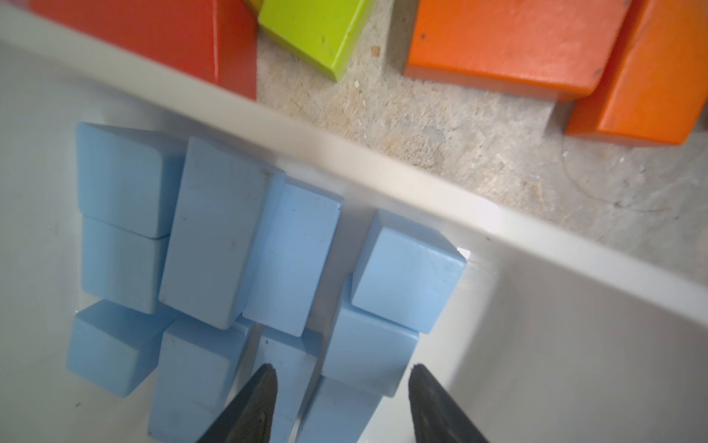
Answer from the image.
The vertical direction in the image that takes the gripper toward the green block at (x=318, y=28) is up.
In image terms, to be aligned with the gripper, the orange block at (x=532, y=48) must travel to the left.
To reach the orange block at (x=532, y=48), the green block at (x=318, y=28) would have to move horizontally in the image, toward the right.
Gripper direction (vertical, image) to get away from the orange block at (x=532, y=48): down.
